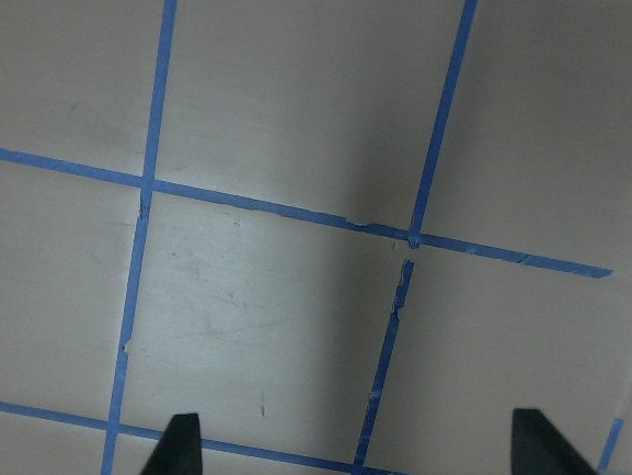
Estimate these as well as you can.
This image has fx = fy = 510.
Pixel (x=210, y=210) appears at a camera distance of 447mm.
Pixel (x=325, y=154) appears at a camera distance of 439mm.
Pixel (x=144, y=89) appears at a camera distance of 426mm.
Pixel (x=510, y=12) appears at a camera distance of 419mm.
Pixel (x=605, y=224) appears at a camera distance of 457mm.
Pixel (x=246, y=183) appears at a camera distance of 443mm.
